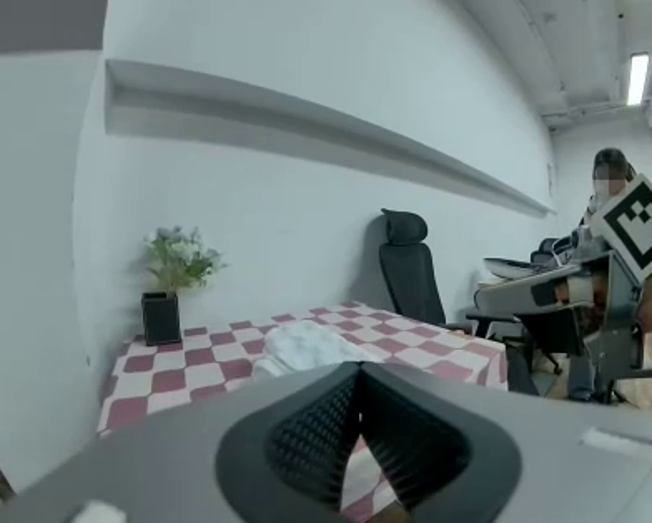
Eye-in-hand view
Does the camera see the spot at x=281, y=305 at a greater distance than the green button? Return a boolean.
Green button not found.
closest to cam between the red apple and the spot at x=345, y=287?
Not in frame.
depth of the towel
43.4 centimeters.
